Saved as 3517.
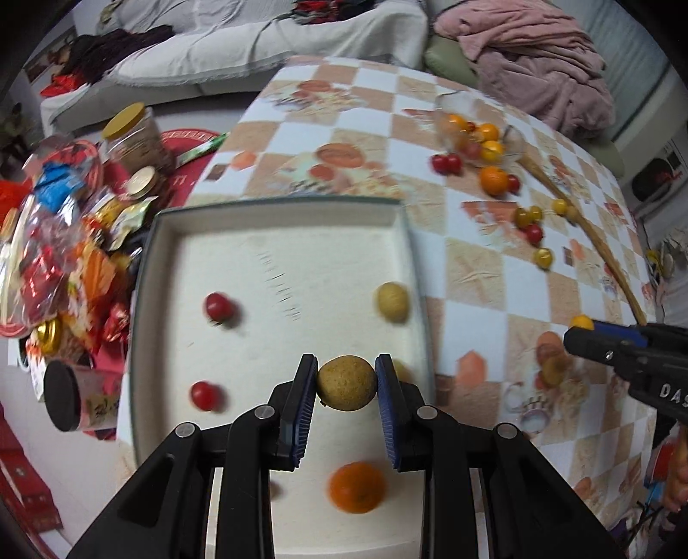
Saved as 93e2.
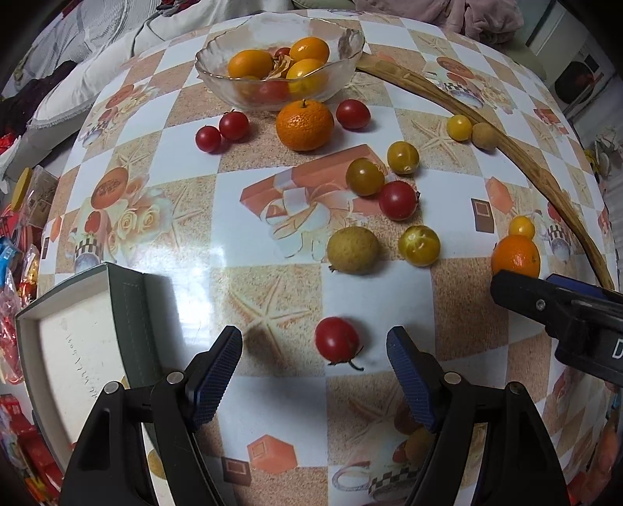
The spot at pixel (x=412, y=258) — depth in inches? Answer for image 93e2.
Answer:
4.8
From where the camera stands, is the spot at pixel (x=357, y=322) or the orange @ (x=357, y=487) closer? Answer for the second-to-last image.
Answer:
orange @ (x=357, y=487)
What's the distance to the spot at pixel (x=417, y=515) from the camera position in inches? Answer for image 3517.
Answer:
6.0
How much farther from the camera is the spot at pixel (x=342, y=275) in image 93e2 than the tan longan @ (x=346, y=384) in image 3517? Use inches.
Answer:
1.1
